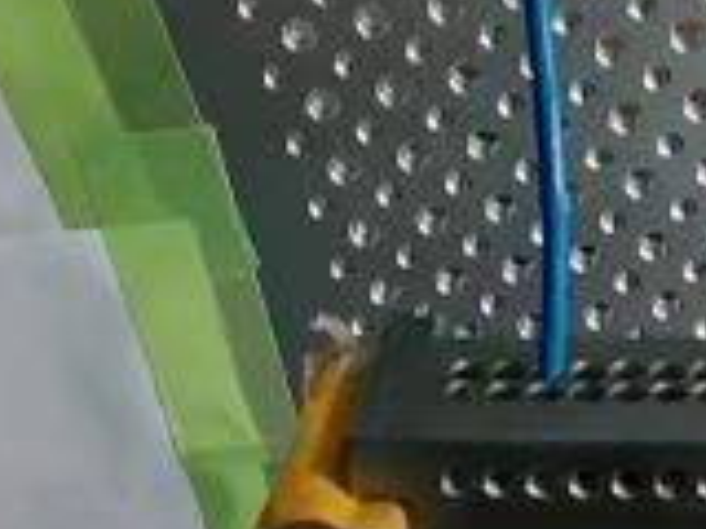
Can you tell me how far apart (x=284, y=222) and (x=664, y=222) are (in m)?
0.11

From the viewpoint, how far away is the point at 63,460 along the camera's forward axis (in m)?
0.45

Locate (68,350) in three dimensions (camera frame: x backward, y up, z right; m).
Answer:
(-0.422, -0.026, -0.085)

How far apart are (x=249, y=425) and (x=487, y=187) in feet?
0.37

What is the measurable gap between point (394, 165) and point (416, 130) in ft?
0.04

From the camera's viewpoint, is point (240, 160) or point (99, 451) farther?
point (99, 451)

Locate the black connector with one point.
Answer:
(589, 412)

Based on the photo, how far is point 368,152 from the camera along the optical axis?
36.8 centimetres

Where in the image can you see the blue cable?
(549, 108)

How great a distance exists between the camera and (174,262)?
0.40 meters

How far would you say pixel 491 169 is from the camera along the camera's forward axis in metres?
0.36

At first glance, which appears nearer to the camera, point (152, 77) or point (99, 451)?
point (152, 77)

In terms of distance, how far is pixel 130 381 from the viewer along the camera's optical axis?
1.389ft

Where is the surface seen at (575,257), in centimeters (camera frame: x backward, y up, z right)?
(-37.5, 0.2, 6.3)

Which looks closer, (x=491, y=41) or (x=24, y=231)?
(x=491, y=41)

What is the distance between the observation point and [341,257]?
15.26 inches

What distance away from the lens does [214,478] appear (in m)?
0.44

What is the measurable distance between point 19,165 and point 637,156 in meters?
0.17

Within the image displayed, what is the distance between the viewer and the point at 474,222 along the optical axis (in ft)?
1.22
